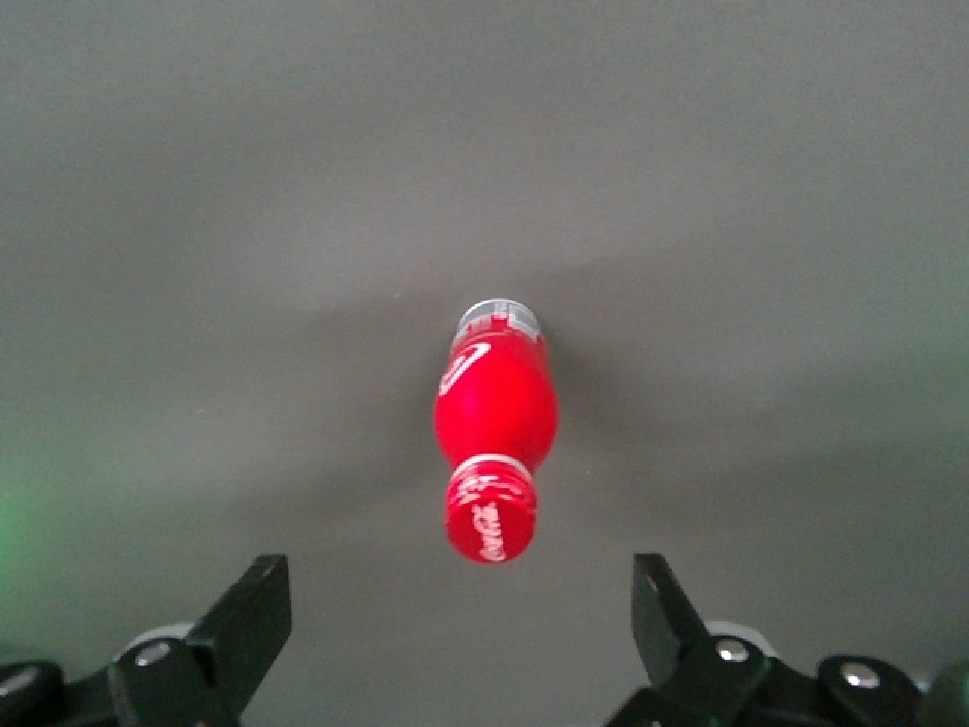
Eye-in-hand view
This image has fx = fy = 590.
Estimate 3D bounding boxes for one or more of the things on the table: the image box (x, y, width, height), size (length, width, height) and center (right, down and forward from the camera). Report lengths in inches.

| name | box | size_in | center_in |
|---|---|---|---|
| red plastic bottle | [435, 300, 122, 263] | [1.8, 1.7, 7.4] | [0.2, 0.4, 10.2] |

